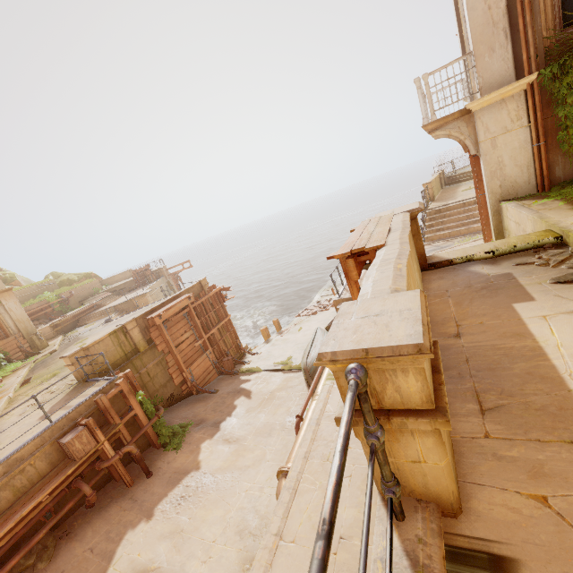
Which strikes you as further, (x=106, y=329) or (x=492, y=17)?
(x=106, y=329)

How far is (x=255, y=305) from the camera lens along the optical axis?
4006cm

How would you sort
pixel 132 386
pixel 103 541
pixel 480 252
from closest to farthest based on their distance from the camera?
1. pixel 480 252
2. pixel 103 541
3. pixel 132 386

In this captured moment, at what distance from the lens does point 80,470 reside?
318 inches

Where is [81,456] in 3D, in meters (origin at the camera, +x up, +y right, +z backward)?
(-4.68, -5.66, -7.90)

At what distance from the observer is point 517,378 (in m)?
2.33

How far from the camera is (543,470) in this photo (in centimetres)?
167

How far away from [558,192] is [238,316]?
108ft

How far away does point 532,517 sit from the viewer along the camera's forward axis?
4.91 feet

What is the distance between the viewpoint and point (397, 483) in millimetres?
1504

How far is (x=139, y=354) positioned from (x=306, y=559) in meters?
10.5

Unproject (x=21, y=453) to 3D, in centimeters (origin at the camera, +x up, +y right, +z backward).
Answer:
(-433, -686, -743)

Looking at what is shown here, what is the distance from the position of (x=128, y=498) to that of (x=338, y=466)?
1067 cm

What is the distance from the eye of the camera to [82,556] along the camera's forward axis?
705 cm

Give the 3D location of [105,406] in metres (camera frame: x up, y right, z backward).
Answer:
(-3.79, -5.71, -9.02)

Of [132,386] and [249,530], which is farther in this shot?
[132,386]

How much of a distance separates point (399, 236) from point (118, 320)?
22069mm

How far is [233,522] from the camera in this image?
7.19 metres

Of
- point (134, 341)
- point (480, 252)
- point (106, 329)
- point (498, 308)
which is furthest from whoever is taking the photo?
point (106, 329)

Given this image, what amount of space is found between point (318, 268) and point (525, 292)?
44.6 m

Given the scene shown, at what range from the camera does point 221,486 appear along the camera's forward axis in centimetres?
838

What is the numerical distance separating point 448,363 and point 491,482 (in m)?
1.20

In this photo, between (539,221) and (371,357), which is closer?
(371,357)
